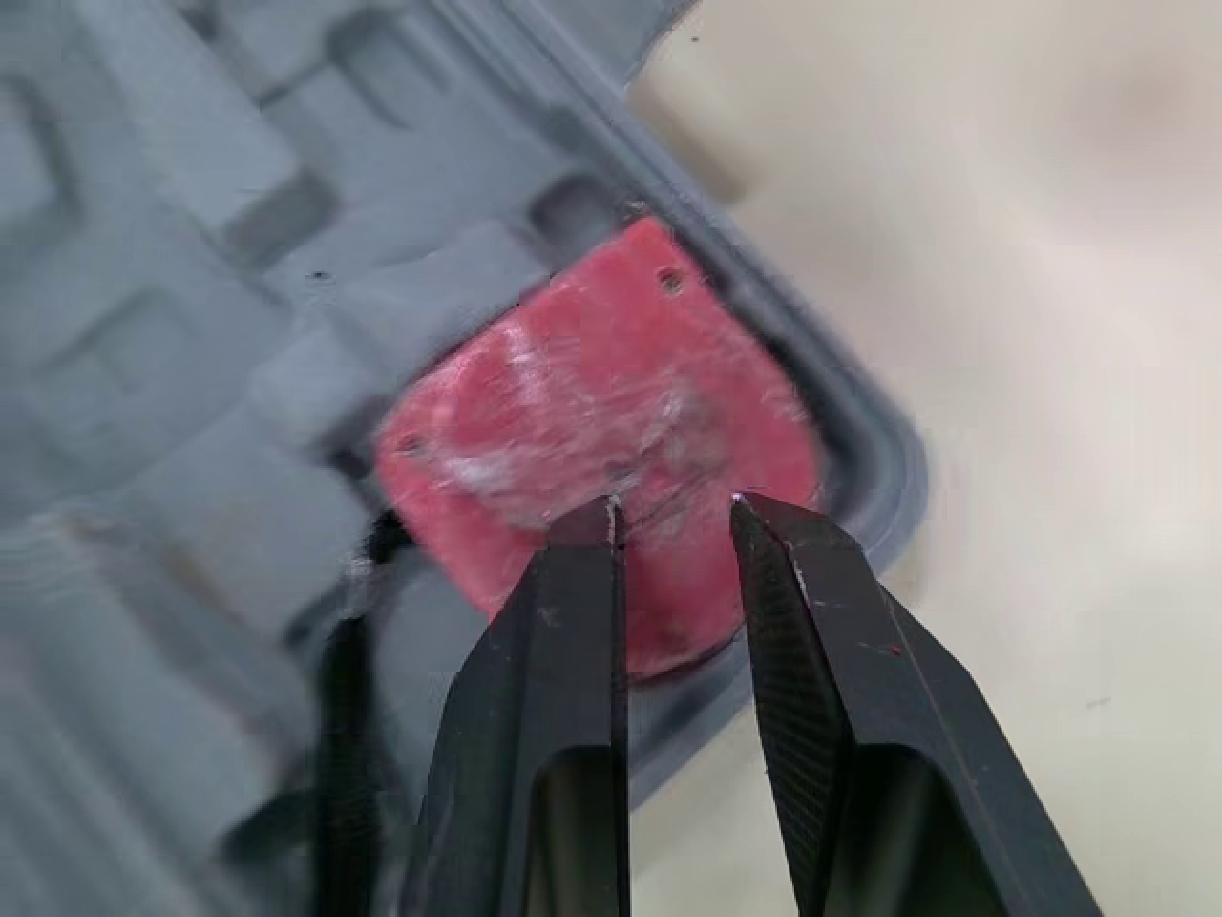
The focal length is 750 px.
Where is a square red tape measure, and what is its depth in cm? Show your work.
Pixel: (575, 409)
Endpoints: (491, 325), (737, 622)
Size in the image = √((737 - 491)² + (622 - 325)²) = 386 px
Physical size ≈ 5.5 cm
Distance = focal length · physical size / size in the image = 750 · 5.5 / 386 = 10.7 cm
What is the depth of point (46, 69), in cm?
12.7
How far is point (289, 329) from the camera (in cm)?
12.0
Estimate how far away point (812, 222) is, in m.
0.128
